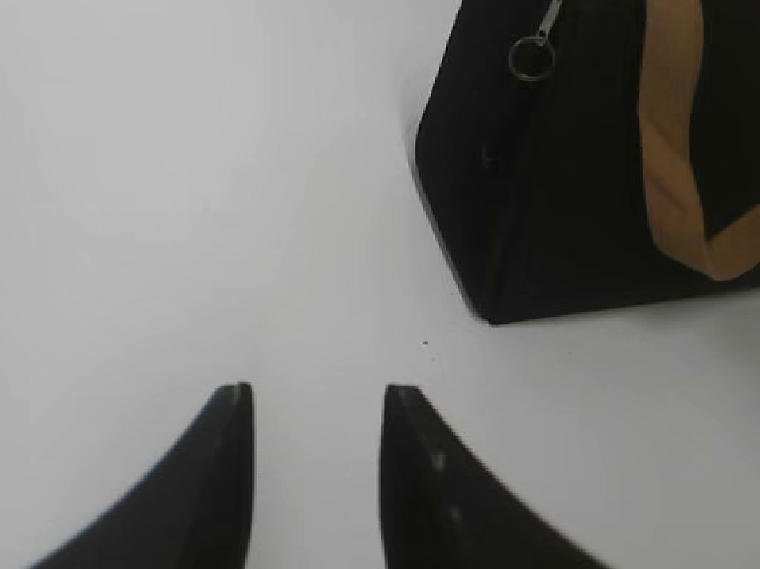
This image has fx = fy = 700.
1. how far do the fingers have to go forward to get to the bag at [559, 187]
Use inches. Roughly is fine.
10
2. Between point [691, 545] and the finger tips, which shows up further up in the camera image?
the finger tips
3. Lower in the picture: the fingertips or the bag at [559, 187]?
the fingertips
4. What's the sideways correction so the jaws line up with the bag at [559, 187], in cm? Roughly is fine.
13 to the right
